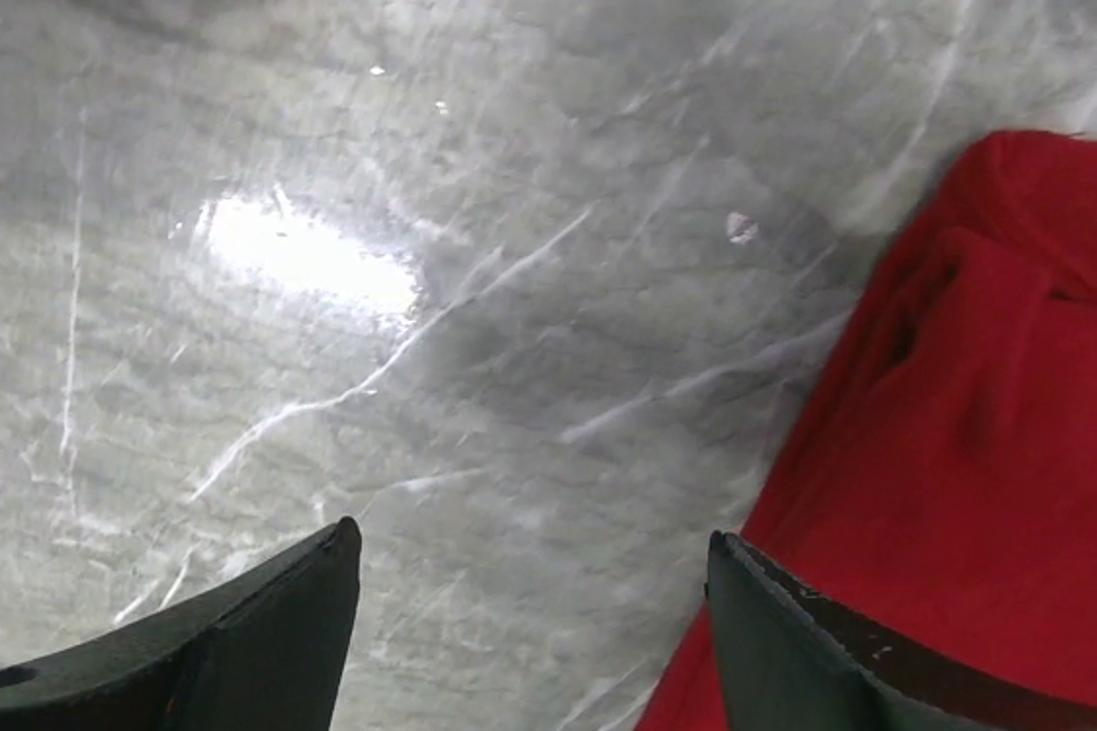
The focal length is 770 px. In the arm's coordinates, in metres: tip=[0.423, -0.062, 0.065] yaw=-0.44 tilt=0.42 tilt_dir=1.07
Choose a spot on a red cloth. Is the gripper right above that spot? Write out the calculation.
Red cloth: at (980, 483)
Where the gripper would land: (536, 432)
Gap right in the image ≈ 0.107 m
Gap up in the image ≈ -0.005 m
Image right, in the arm's axes = (cos(yaw), sin(yaw)) = (cos(-0.44), sin(-0.44)) = (0.905, -0.426)
Image up, in the arm's axes = (-sin(yaw), cos(yaw)) = (0.426, 0.905)
Move = gap right × image right + gap up × image up = 0.107 × (0.905, -0.426) + (-0.005) × (0.426, 0.905) = (0.095, -0.050) m
Target = tip + move = (0.423, -0.062) + (0.095, -0.050) = (0.518, -0.112) m
Distance to move = √(0.095² + (-0.050)²) = 0.107 m
Lined up (within 0.02 m)? 0.107 ≥ 0.02, so no
